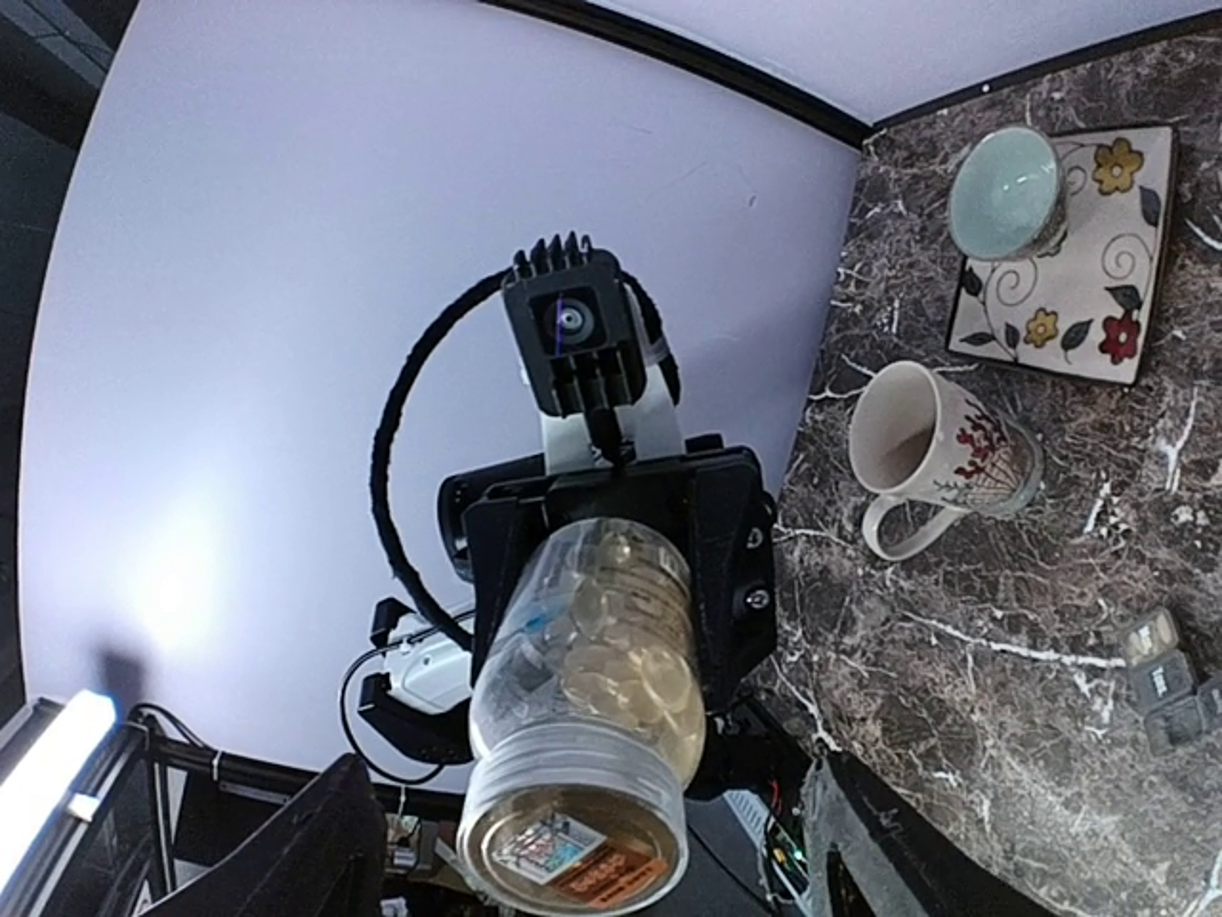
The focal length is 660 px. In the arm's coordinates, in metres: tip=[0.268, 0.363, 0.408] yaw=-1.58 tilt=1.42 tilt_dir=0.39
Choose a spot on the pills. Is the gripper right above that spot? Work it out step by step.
Pills: at (615, 640)
Spot straight below the gripper: (595, 791)
Error right in the image ≈ -0.011 m (measured in the arm's xy plane; from this camera angle, the point appears right of the landing spot)
Error up in the image ≈ 0.033 m
Image right, in the arm's axes = (cos(yaw), sin(yaw)) = (cos(-1.58), sin(-1.58)) = (-0.009, -1.000)
Image up, in the arm's axes = (-sin(yaw), cos(yaw)) = (1.000, -0.009)
Move = error right * image right + error up * image up = -0.011 * (-0.009, -1.000) + 0.033 * (1.000, -0.009) = (0.033, 0.011) m
Goal = tip + move = (0.268, 0.363) + (0.033, 0.011) = (0.301, 0.374) m
Distance to move = sqrt(0.033^2 + 0.011^2) = 0.035 m
Lined up (within 0.02 m)? 0.035 >= 0.02, so no
